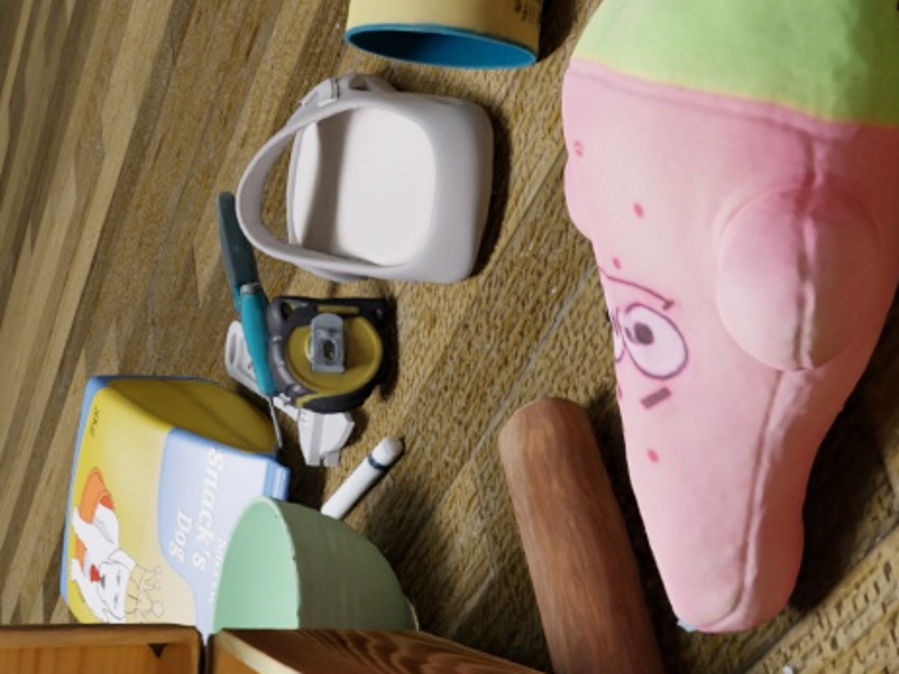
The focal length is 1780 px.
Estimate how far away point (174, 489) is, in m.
1.023
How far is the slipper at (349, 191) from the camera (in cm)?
89.2
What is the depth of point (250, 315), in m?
0.953
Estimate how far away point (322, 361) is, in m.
0.881
